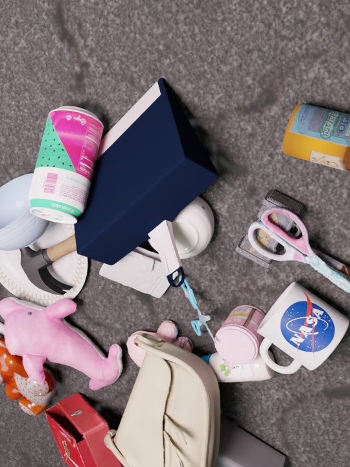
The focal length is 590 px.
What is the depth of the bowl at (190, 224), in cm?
89.8
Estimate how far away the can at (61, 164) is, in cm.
91.1
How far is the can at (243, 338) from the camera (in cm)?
91.6
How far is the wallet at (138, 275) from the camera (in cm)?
97.1
